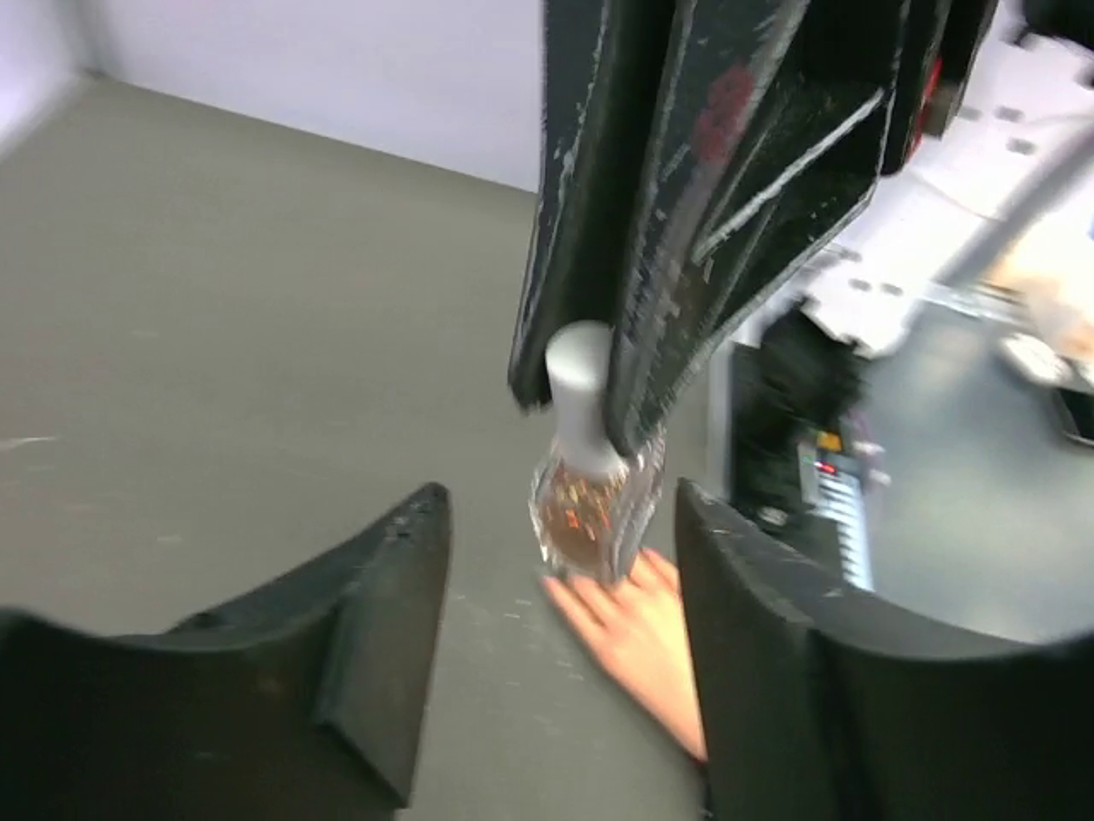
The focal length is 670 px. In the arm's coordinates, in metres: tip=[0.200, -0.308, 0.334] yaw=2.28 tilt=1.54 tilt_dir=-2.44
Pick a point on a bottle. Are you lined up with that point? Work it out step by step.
Bottle: pixel (594, 496)
Where the gripper would land if it went straight down: (559, 497)
Error right in the image ≈ 0.005 m
Error up in the image ≈ -0.007 m
Image right, in the arm's axes = (cos(yaw), sin(yaw)) = (cos(2.28), sin(2.28)) = (-0.651, 0.759)
Image up, in the arm's axes = (-sin(yaw), cos(yaw)) = (-0.759, -0.651)
Move = error right * image right + error up * image up = 0.005 * (-0.651, 0.759) + (-0.007) * (-0.759, -0.651) = (0.002, 0.008) m
Target = tip + move = (0.200, -0.308) + (0.002, 0.008) = (0.202, -0.300) m
Length of the move = sqrt(0.002^2 + 0.008^2) = 0.008 m
Lined up (within 0.02 m)? 0.008 < 0.02, so yes
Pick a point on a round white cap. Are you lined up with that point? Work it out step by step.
Round white cap: pixel (578, 351)
Where the gripper would land if it went straight down: (559, 497)
Error right in the image ≈ -0.005 m (measured parallel to the ground, though from here the point appears right of the landing spot)
Error up in the image ≈ 0.004 m
Image right, in the arm's axes = (cos(yaw), sin(yaw)) = (cos(2.28), sin(2.28)) = (-0.651, 0.759)
Image up, in the arm's axes = (-sin(yaw), cos(yaw)) = (-0.759, -0.651)
Move = error right * image right + error up * image up = -0.005 * (-0.651, 0.759) + 0.004 * (-0.759, -0.651) = (0.000, -0.006) m
Target = tip + move = (0.200, -0.308) + (0.000, -0.006) = (0.200, -0.314) m
Length of the move = sqrt(0.000^2 + (-0.006)^2) = 0.006 m
Lined up (within 0.02 m)? 0.006 < 0.02, so yes
